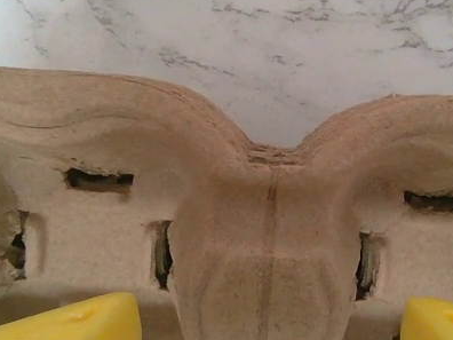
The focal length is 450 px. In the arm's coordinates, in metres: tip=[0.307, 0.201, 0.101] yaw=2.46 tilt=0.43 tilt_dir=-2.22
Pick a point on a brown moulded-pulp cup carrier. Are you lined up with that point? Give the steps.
Brown moulded-pulp cup carrier: at (269, 208)
Spot straight below the gripper: (271, 295)
Offset right in the picture: about -0.001 m
Offset up in the picture: about 0.020 m
Picture right, in the arm's axes = (cos(yaw), sin(yaw)) = (cos(2.46), sin(2.46)) = (-0.777, 0.630)
Picture up, in the arm's axes = (-sin(yaw), cos(yaw)) = (-0.630, -0.777)
Move = offset right * picture right + offset up * picture up = -0.001 * (-0.777, 0.630) + 0.020 * (-0.630, -0.777) = (-0.012, -0.016) m
New position = tip + move = (0.307, 0.201) + (-0.012, -0.016) = (0.295, 0.185) m
Length of the move = sqrt((-0.012)^2 + (-0.016)^2) = 0.02000 m
Lined up (within 0.02 m)? 0.02000 >= 0.02, so no
